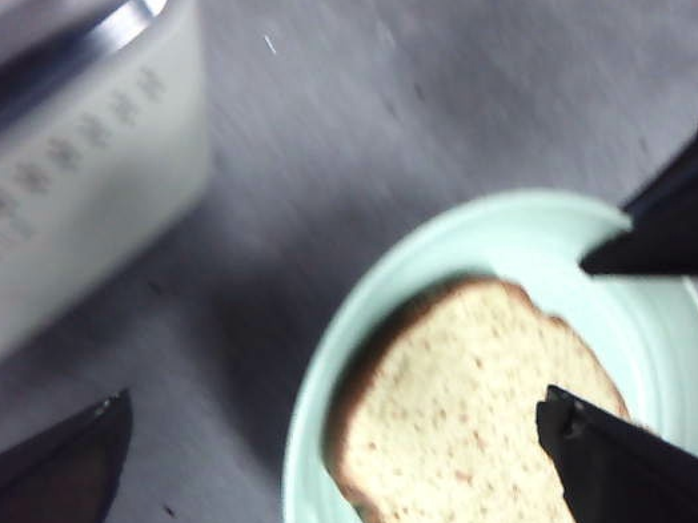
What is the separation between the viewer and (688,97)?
0.46m

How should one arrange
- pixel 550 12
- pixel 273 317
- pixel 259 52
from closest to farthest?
pixel 273 317, pixel 259 52, pixel 550 12

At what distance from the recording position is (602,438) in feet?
0.35

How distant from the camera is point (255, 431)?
0.34 metres

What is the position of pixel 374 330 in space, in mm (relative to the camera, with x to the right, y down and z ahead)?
(8, 23, 197)

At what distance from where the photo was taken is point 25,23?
0.19 metres

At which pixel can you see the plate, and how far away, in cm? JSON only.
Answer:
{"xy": [528, 232], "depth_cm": 21.2}

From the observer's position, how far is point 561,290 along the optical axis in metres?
0.23

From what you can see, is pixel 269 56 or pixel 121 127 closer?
pixel 121 127

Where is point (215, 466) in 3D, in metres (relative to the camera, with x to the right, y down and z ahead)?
(-0.076, 0.116, 0.336)

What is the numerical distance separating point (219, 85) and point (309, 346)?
181mm

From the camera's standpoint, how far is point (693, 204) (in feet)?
0.60

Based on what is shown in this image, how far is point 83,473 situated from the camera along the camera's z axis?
4.16 inches

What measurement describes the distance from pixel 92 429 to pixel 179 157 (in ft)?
0.65

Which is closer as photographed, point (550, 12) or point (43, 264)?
point (43, 264)

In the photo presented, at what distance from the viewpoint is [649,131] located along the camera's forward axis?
44.9 centimetres

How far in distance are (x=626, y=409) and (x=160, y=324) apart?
0.818 feet

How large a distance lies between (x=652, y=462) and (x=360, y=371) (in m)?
0.11
